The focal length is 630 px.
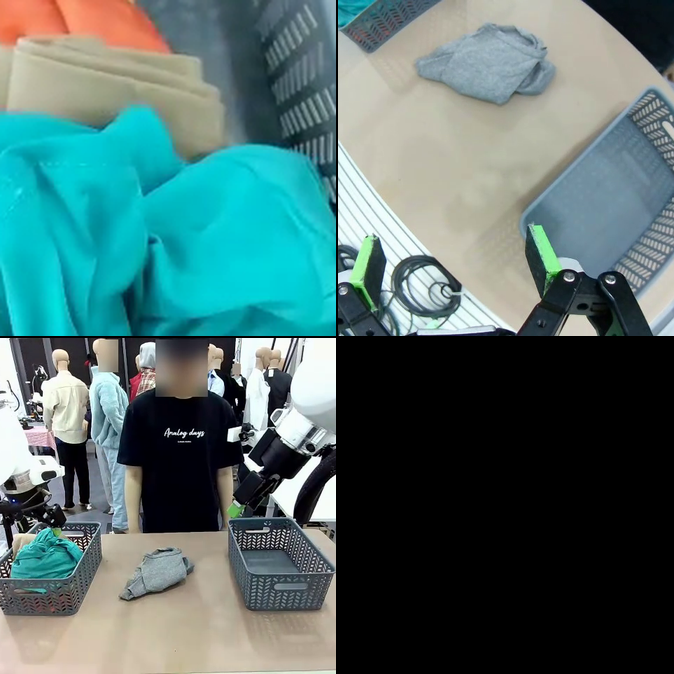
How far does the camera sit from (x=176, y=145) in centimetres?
23.9

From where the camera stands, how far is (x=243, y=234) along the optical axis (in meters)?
0.20

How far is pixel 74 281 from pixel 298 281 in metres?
0.07

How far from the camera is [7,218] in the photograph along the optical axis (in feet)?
0.56

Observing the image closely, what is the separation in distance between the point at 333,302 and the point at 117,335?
7.7cm

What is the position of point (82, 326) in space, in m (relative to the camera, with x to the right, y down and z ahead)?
(-0.025, 0.047, 0.182)

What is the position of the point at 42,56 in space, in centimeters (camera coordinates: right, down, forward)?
(-4.2, -3.9, 21.0)

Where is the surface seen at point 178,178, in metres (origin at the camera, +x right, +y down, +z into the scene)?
(0.004, 0.003, 0.212)

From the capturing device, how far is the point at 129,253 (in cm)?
18.8

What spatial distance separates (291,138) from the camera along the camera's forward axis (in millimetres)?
315

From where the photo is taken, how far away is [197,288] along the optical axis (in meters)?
0.19

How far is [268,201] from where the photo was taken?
8.24 inches

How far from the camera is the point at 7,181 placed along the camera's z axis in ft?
0.57

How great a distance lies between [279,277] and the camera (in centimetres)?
19.8
